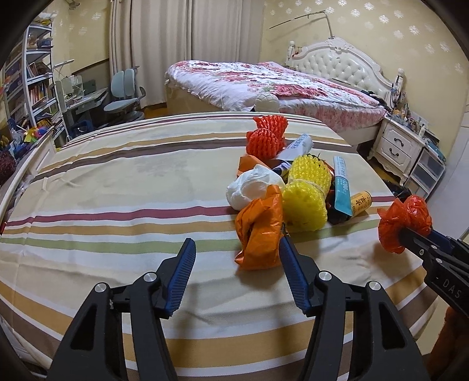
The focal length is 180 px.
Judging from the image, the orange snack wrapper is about 2.1 inches long.
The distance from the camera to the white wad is 6.3 inches.
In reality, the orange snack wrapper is 1.4 inches wide.
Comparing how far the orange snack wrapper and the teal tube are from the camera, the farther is the teal tube.
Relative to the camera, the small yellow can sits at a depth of 6.8 inches.
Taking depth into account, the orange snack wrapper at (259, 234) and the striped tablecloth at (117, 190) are 7.4 inches apart.
